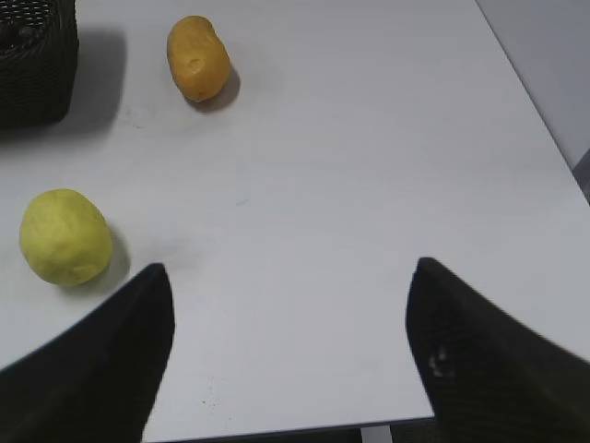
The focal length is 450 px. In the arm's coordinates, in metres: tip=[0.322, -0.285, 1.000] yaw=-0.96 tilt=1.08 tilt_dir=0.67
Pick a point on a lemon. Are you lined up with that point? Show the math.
Lemon: at (64, 236)
Spot straight below the gripper: (324, 441)
Error right in the image ≈ -0.168 m
Error up in the image ≈ 0.121 m
Image right, in the arm's axes = (cos(yaw), sin(yaw)) = (cos(-0.96), sin(-0.96)) = (0.574, -0.819)
Image up, in the arm's axes = (-sin(yaw), cos(yaw)) = (0.819, 0.574)
Move = error right × image right + error up × image up = -0.168 × (0.574, -0.819) + 0.121 × (0.819, 0.574) = (0.003, 0.207) m
Target = tip + move = (0.322, -0.285) + (0.003, 0.207) = (0.325, -0.078) m
Distance to move = √(0.003² + 0.207²) = 0.207 m
Lined up (within 0.02 m)? 0.207 ≥ 0.02, so no
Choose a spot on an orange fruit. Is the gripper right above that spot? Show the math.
Orange fruit: at (198, 58)
Spot straight below the gripper: (324, 441)
Error right in the image ≈ -0.093 m
Error up in the image ≈ 0.301 m
Image right, in the arm's axes = (cos(yaw), sin(yaw)) = (cos(-0.96), sin(-0.96)) = (0.574, -0.819)
Image up, in the arm's axes = (-sin(yaw), cos(yaw)) = (0.819, 0.574)
Move = error right × image right + error up × image up = -0.093 × (0.574, -0.819) + 0.301 × (0.819, 0.574) = (0.193, 0.249) m
Target = tip + move = (0.322, -0.285) + (0.193, 0.249) = (0.515, -0.036) m
Distance to move = √(0.193² + 0.249²) = 0.315 m
Lined up (within 0.02 m)? 0.315 ≥ 0.02, so no
